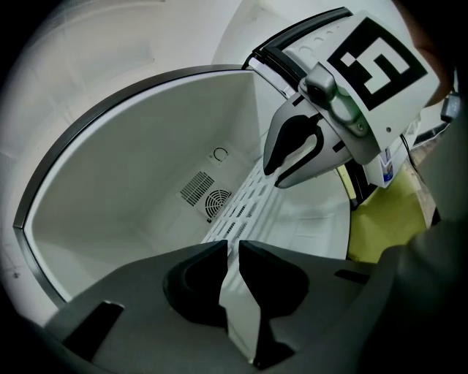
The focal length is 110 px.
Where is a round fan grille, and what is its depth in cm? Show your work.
Location: (217, 199)
Endpoints: (206, 213), (223, 189)
Apparent size = √((223 − 206)² + (213 − 189)²) = 29 px
Physical size ≈ 7.4 cm
Depth = focal length × physical size / apparent size = 110 × 7.4 / 29 = 28.1 cm
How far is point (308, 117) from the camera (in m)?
0.09
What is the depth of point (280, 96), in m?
0.17
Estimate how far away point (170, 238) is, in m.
0.21
